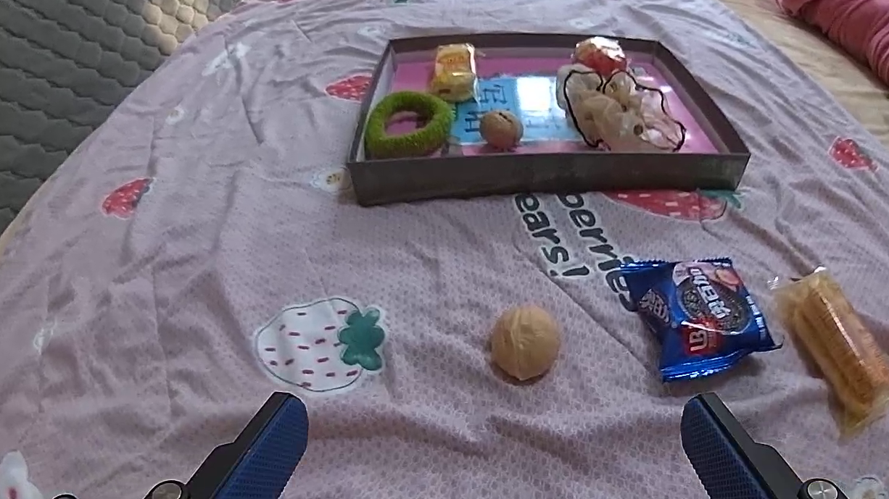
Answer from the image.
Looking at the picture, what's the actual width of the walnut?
3.4 centimetres

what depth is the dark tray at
30.8 centimetres

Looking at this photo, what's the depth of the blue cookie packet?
20.4 centimetres

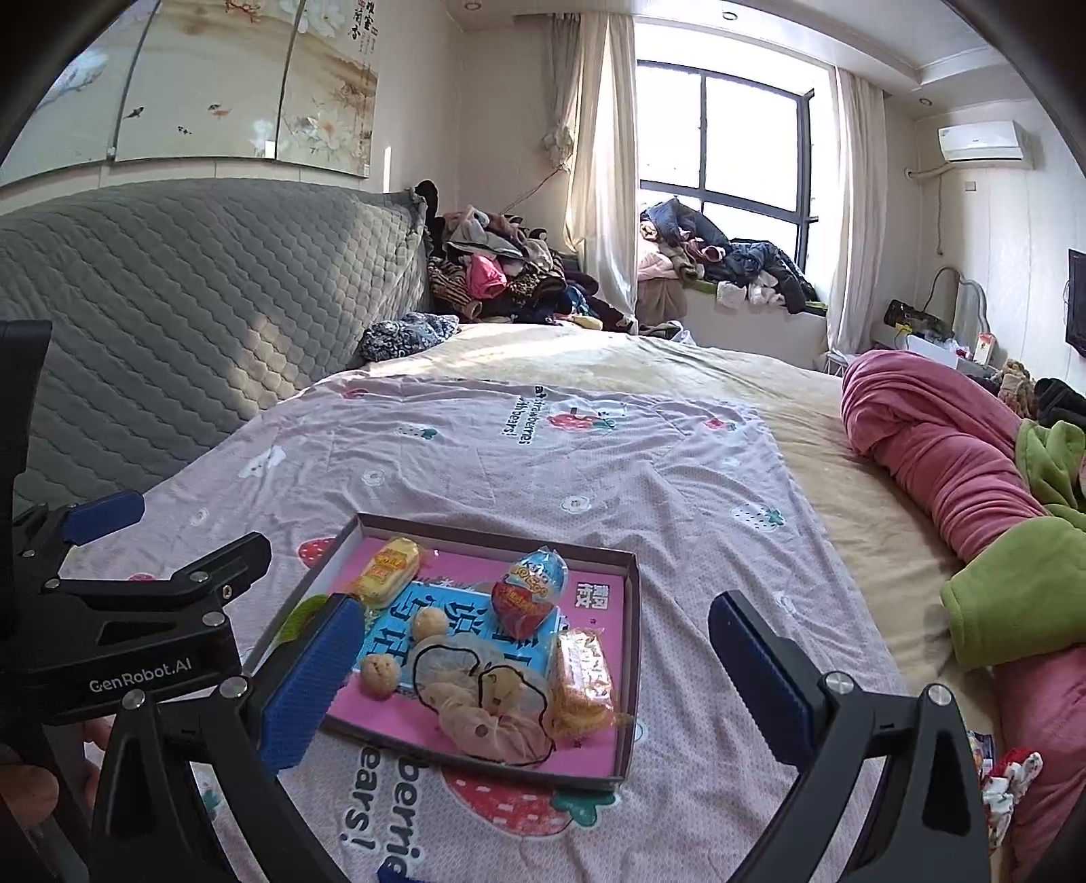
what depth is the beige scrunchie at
24.9 centimetres

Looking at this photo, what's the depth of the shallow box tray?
31.9 centimetres

